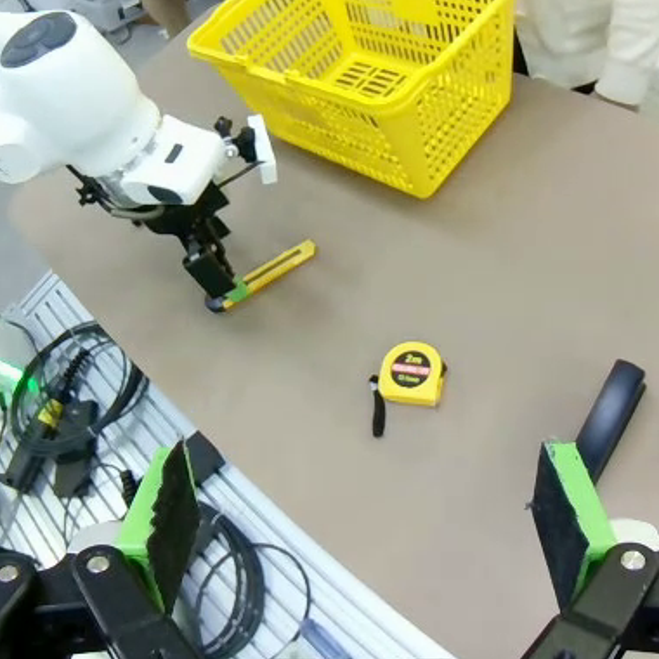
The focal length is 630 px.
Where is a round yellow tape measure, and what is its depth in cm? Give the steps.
Pixel: (413, 368)
Edge pixels: (375, 398), (442, 361)
Apparent size = √((442 − 375)² + (398 − 361)²) = 77 px
Real size ≈ 7.4 cm
Distance = focal length × real size / apparent size = 630 × 7.4 / 77 = 60.5 cm
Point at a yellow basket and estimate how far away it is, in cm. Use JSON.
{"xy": [366, 47], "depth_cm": 89.0}
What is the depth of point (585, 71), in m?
0.818
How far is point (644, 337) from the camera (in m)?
0.550
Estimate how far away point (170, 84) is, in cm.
105.8
